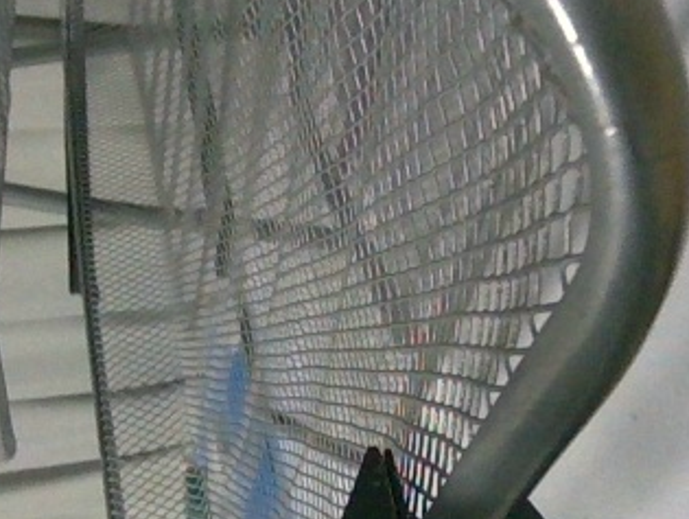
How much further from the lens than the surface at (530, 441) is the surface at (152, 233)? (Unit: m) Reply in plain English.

Behind the surface at (530, 441), at a greater camera distance, sits the surface at (152, 233), by 0.236 m.

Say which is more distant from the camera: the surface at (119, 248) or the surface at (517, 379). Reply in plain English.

Of the surface at (119, 248) and the surface at (517, 379), the one with the larger depth is the surface at (119, 248).

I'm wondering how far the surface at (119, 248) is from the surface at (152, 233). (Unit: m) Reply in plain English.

As the crow flies, the surface at (152, 233) to the surface at (119, 248) is 0.013 m.

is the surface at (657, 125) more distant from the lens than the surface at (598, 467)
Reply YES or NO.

NO.

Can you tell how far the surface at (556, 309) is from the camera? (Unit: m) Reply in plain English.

Along the camera's viewing axis, the surface at (556, 309) is 0.075 m out.

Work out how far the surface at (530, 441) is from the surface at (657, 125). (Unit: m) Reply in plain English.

Measured point to point, the surface at (530, 441) and the surface at (657, 125) are 0.030 m apart.

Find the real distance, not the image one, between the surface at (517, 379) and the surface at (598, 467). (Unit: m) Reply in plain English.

The actual distance between the surface at (517, 379) and the surface at (598, 467) is close to 0.163 m.

